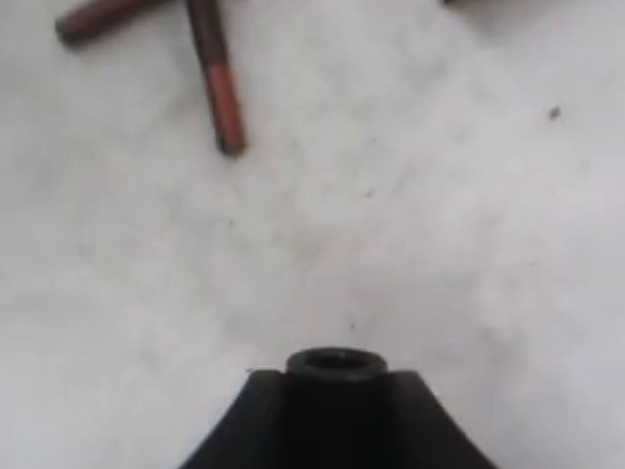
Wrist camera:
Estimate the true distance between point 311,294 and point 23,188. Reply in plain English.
9.8 cm

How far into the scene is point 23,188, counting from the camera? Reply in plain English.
Depth: 21.3 cm.

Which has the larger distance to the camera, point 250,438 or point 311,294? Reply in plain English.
Point 311,294 is farther.

